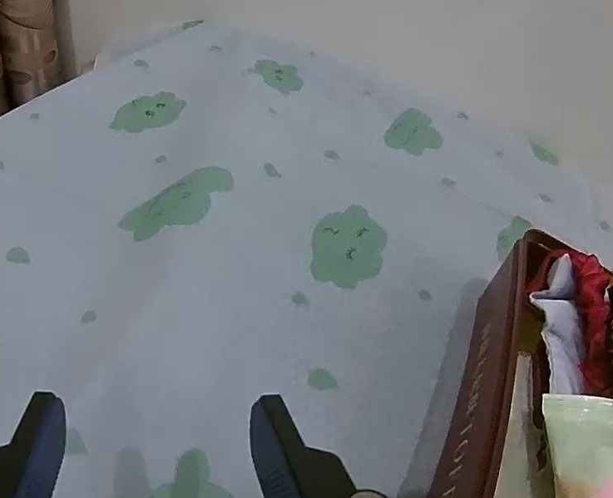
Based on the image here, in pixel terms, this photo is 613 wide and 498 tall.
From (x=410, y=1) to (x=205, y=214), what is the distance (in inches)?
11.75

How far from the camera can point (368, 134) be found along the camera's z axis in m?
0.381

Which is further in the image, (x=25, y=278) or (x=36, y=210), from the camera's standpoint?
(x=36, y=210)

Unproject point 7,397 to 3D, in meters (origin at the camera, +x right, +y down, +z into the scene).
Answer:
(-0.113, 0.059, 0.166)

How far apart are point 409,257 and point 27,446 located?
24.3 cm

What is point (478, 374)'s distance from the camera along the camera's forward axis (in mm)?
221

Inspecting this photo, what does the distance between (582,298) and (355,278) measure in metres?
0.121

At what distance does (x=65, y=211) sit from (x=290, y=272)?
0.411 feet

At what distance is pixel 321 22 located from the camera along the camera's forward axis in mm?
472

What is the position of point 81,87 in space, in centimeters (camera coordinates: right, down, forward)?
(-16.6, -12.7, 35.1)

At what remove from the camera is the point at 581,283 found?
202 mm

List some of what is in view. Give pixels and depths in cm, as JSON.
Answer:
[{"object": "red box", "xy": [477, 410], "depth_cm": 19.7}]

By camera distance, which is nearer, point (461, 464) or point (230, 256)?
point (461, 464)

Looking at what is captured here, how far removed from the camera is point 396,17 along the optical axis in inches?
17.25

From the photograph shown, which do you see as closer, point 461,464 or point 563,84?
point 461,464

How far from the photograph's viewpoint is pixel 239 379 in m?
0.209

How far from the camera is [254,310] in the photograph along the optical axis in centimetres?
23.8

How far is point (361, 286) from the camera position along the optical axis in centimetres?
26.9
